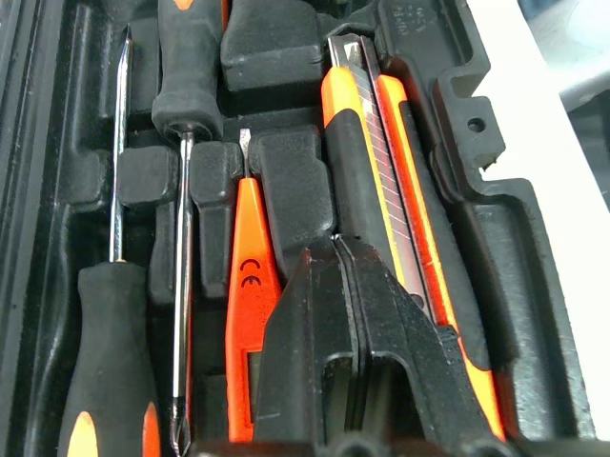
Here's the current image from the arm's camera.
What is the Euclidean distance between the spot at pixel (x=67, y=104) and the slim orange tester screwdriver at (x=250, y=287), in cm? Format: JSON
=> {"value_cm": 9.1}
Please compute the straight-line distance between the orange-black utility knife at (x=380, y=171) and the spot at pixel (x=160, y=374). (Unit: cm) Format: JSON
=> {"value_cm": 8.8}
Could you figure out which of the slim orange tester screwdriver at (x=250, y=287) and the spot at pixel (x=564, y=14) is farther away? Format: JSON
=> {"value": "spot at pixel (x=564, y=14)"}
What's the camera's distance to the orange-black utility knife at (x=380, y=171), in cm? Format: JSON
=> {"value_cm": 11.6}
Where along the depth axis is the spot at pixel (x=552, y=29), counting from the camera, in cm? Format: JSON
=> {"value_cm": 31.7}
